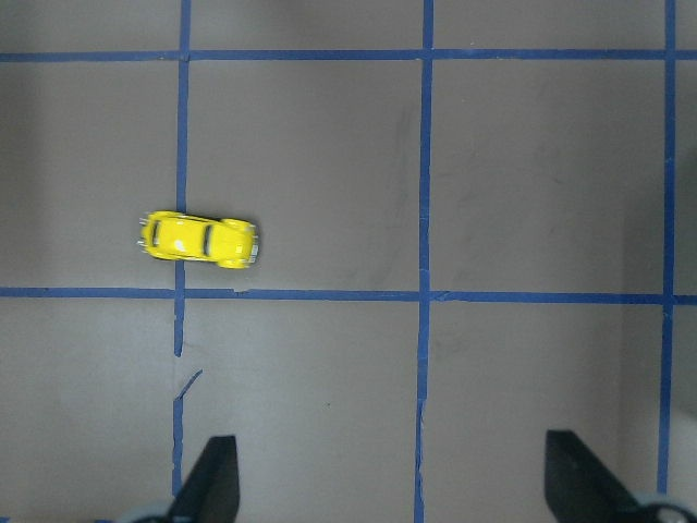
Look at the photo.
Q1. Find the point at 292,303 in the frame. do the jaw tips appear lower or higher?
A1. lower

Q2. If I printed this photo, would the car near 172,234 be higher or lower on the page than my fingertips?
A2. higher

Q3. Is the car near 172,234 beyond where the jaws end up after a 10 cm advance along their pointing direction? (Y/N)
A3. Y

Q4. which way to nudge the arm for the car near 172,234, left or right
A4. left

